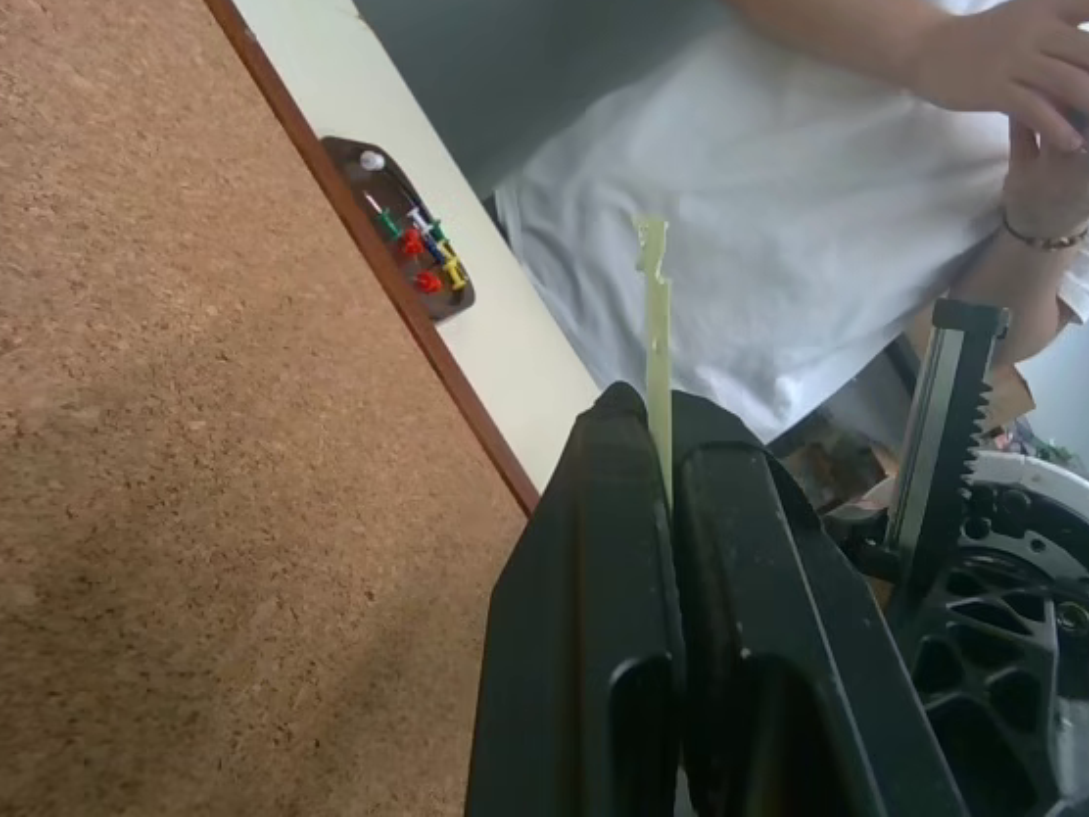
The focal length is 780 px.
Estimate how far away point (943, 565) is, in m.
0.134
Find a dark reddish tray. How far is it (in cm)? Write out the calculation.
Position in the image: (375, 175)
Edges: (350, 139), (461, 308)
Size in the image = √((461 − 350)² + (308 − 139)²) = 202 px
Physical size ≈ 9.1 cm
Distance = focal length × physical size / size in the image = 780 × 9.1 / 202 = 35.1 cm
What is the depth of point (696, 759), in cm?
6.1
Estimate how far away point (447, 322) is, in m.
0.373
